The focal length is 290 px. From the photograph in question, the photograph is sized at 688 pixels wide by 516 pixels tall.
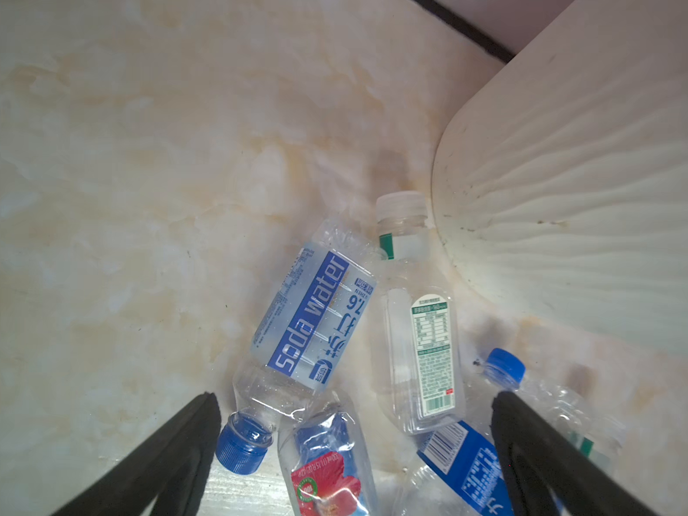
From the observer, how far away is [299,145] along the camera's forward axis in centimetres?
24.3

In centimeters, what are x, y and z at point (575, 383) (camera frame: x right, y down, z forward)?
(25.5, 12.9, 31.7)

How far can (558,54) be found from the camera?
0.150 metres

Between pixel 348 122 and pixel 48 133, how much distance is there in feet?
0.701

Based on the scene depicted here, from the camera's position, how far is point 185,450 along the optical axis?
0.082 metres

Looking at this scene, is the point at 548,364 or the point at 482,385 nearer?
the point at 482,385

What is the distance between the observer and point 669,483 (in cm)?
35.4

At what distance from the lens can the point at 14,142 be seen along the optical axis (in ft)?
0.637

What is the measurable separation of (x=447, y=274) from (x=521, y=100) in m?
0.149

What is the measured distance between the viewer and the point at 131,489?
6.4 cm

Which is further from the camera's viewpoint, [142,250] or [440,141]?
[440,141]

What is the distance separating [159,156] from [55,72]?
8.0 centimetres

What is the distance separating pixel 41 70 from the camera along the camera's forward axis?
0.198m

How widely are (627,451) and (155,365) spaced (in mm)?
498

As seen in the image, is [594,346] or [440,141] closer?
[440,141]

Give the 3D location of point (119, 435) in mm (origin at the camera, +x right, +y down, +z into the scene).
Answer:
(-153, 112, 208)

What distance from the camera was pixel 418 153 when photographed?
0.273 meters

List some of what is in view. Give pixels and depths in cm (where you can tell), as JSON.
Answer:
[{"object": "soda water bottle", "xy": [314, 322]}, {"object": "white-labelled bottle", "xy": [425, 345], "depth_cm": 20.4}]
